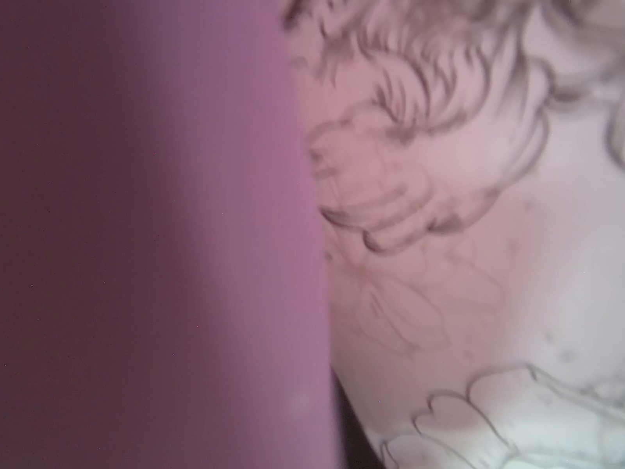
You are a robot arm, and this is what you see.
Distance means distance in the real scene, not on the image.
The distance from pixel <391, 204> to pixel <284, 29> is 5.3cm.
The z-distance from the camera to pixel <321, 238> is 8.2cm.
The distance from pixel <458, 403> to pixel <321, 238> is 6.0cm.
